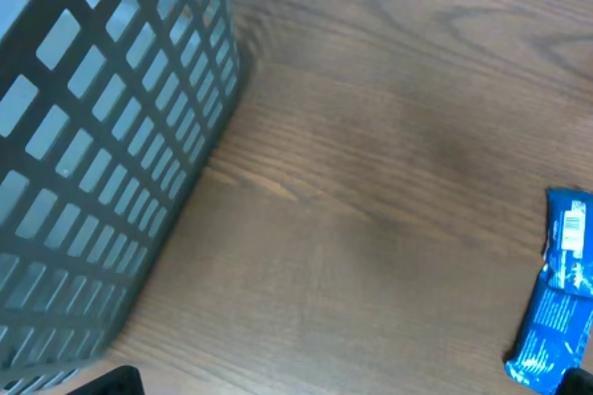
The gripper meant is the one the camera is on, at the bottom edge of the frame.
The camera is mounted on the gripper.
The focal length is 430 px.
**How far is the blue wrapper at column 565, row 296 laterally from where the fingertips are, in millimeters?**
right: 192 millimeters

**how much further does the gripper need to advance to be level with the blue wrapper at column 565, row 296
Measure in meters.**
0.244 meters

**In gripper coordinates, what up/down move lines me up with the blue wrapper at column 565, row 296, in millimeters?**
down: 138 millimeters

